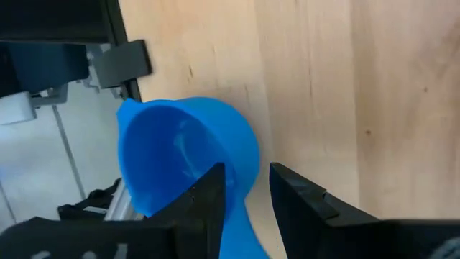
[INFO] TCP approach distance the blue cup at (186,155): 0.06 metres
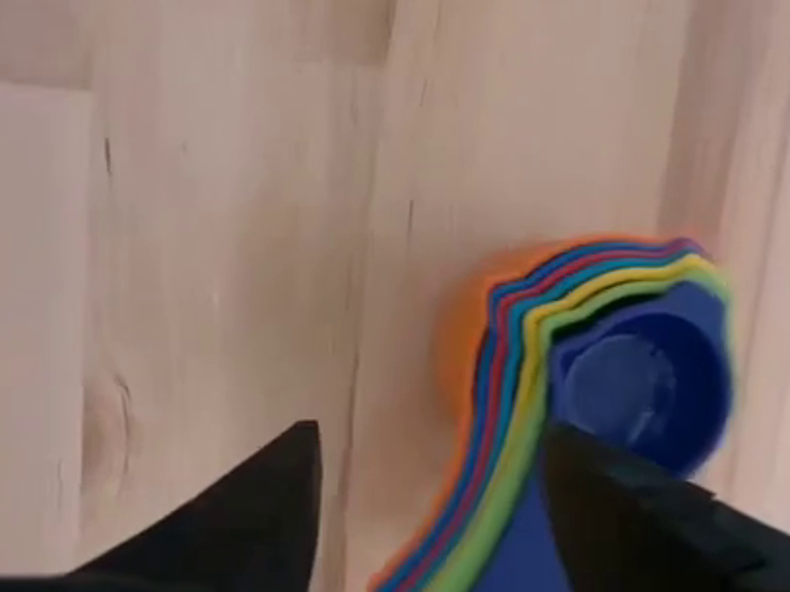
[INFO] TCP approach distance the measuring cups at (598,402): 0.06 metres
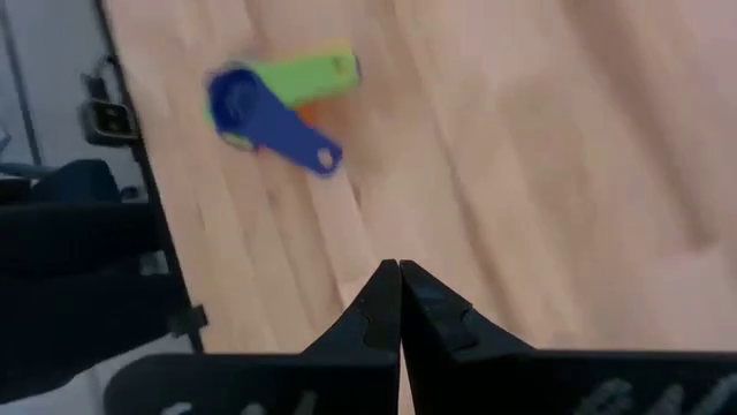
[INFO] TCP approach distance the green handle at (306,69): 0.21 metres
